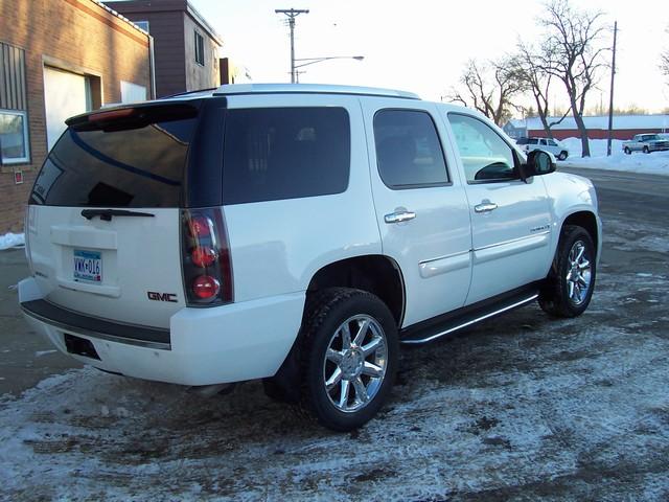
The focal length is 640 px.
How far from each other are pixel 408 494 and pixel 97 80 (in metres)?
13.9

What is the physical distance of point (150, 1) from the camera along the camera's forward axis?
2330 centimetres

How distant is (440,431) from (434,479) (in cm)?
54

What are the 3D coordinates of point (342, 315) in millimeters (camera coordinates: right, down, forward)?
(44, 360, 3600)

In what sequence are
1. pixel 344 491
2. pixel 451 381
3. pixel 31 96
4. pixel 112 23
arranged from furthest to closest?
pixel 112 23 → pixel 31 96 → pixel 451 381 → pixel 344 491

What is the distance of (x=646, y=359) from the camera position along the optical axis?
4.86m

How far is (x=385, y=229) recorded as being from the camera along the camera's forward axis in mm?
3885

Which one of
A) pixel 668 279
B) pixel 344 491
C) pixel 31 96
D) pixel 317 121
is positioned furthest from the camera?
pixel 31 96

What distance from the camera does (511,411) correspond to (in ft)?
13.0

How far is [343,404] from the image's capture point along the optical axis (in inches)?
147

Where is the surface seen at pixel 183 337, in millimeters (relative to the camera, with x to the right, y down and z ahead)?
(-721, 412, 3066)

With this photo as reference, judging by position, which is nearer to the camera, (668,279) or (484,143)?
(484,143)

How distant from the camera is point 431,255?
13.8 feet

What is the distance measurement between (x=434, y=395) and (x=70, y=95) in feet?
39.4

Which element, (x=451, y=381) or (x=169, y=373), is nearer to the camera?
(x=169, y=373)

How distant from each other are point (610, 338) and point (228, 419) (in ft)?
10.9

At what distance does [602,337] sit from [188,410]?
3.47 meters

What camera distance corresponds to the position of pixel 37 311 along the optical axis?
3830 mm

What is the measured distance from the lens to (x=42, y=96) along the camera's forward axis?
11891 millimetres

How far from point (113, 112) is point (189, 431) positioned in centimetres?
191

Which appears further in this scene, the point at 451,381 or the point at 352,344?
the point at 451,381

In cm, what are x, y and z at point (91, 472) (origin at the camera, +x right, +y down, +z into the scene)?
(-127, 116, 336)

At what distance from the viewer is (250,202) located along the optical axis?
3268mm
